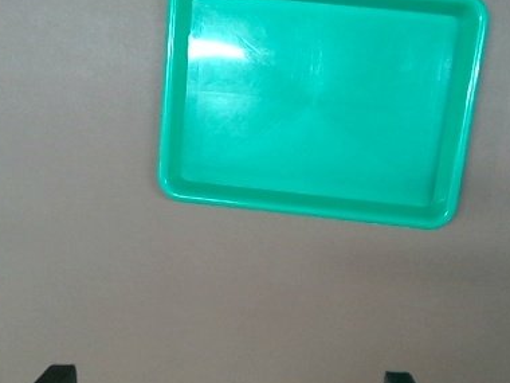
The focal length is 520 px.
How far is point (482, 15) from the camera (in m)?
0.534
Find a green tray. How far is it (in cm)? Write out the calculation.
Location: (176, 78)
Edge pixels: (163, 79), (473, 113)
Span in the image = √((473 - 163)² + (113 - 79)²) = 312 px
Actual span ≈ 33.9 cm
Distance from the camera = focal length · actual span / span in the image = 520 · 33.9 / 312 = 56.5 cm
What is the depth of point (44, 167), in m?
0.626
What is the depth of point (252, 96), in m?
0.592
